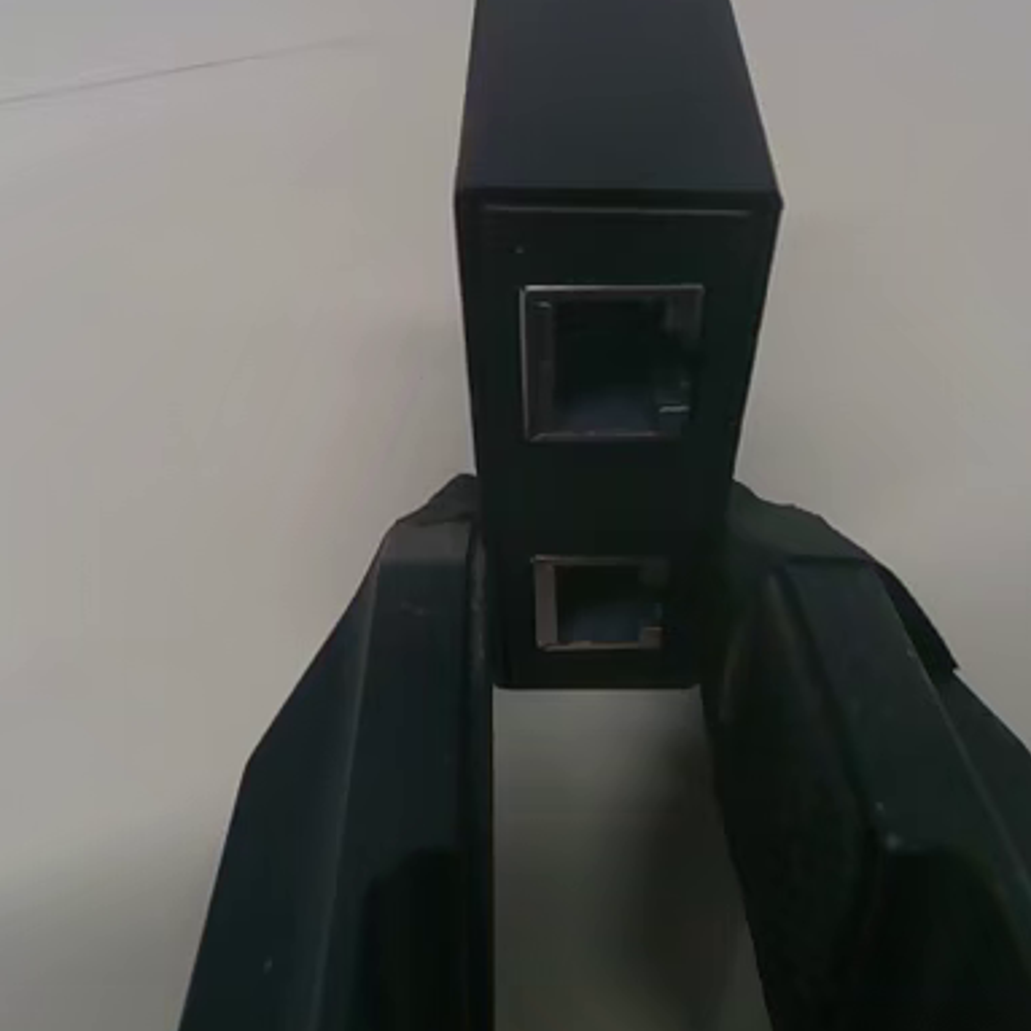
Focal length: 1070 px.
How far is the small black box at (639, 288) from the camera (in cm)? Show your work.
Actual span ≈ 2.1 cm
Endpoints: (464, 288), (765, 288)
Span in pixels = 765 - 464 = 301 px
Depth = focal length × actual span / span in pixels = 1070 × 2.1 / 301 = 7.5 cm
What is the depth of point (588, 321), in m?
0.08
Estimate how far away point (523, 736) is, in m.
0.09
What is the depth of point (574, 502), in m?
0.08
